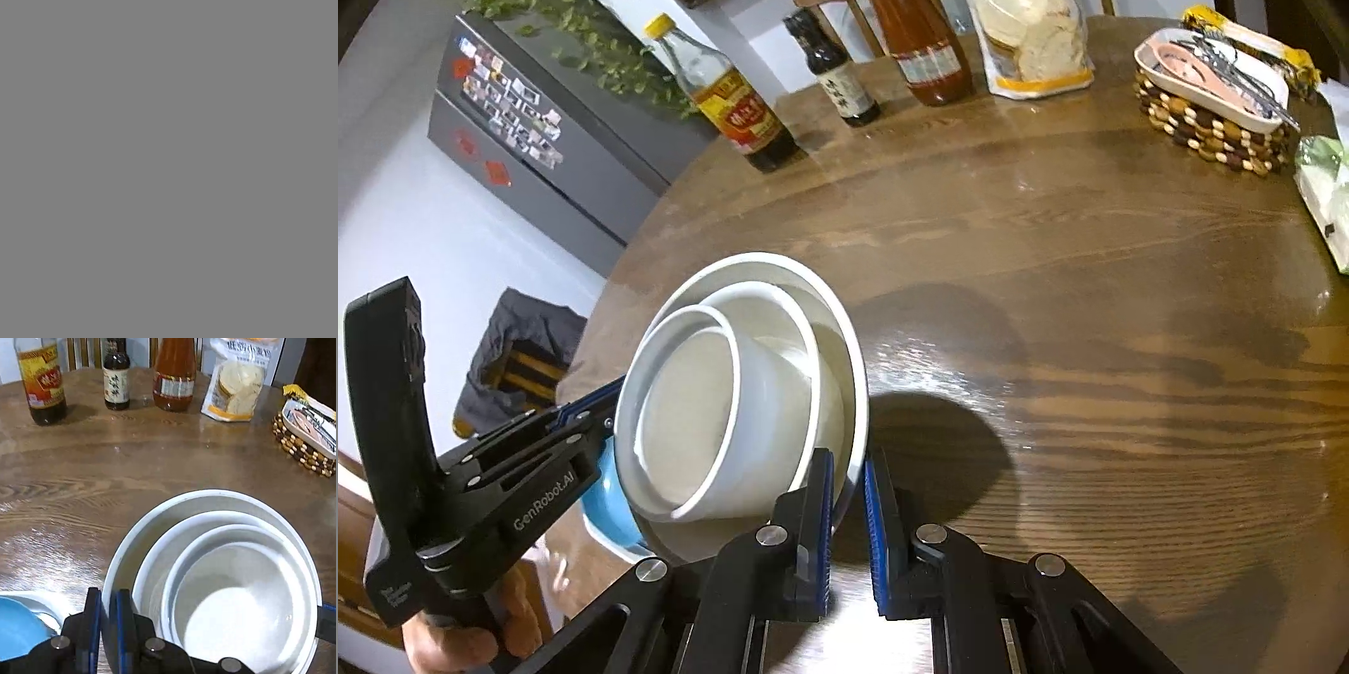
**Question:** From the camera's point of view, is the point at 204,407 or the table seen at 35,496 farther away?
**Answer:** I'd go with the point at 204,407.

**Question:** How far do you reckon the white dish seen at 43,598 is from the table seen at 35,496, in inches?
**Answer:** About 5.6in.

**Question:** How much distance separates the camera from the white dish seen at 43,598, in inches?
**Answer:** About 6.6in.

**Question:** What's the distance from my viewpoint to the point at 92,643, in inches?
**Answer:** Depth: 2.8in.

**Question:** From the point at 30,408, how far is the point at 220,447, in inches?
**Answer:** About 12.3in, straight-line.

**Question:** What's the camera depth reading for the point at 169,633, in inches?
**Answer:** 4.1in, roughly.

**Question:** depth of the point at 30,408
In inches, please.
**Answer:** The depth is 13.0in.

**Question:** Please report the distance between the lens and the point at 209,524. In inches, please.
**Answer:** It's about 5.5in away.

